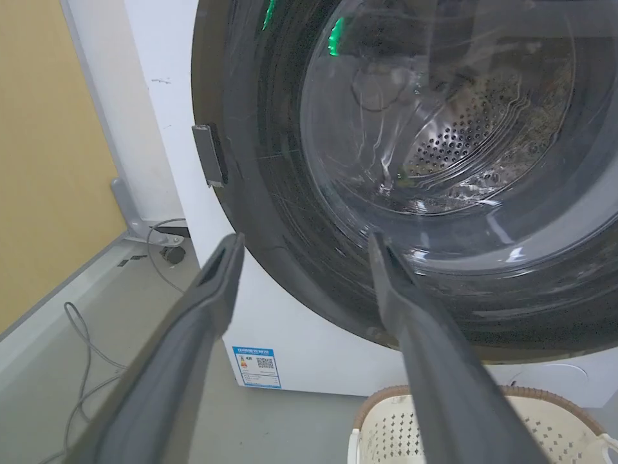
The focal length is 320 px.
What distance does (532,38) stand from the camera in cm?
27.1

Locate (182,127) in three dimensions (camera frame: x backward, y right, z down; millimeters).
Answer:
(-326, -133, -109)

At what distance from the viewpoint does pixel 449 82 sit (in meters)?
0.311

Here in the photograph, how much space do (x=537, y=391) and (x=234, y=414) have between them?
1.543 ft

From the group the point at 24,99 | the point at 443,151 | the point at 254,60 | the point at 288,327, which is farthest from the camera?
the point at 24,99

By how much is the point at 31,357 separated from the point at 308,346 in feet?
2.229

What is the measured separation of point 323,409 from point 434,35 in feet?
1.858

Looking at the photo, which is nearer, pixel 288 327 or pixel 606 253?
pixel 606 253

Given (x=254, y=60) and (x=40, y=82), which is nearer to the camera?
(x=254, y=60)

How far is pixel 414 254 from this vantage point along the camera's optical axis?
0.378m

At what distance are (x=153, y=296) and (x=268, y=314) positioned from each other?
0.535m

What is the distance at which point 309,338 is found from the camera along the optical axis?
1.546ft

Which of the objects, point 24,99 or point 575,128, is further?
point 24,99

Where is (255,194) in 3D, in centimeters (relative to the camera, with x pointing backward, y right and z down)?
(-32.7, -5.7, -3.9)

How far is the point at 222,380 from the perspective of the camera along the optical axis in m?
0.617

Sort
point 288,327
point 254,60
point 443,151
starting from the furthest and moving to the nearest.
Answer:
point 288,327, point 443,151, point 254,60

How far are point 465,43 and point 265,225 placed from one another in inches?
10.47

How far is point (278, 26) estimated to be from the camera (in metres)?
0.254

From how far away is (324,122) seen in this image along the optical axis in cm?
33.3

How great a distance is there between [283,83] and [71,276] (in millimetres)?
839

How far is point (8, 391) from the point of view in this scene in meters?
0.629

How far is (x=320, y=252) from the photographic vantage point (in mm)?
362

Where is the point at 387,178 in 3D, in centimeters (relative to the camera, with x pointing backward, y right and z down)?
(-37.2, 9.2, -6.4)
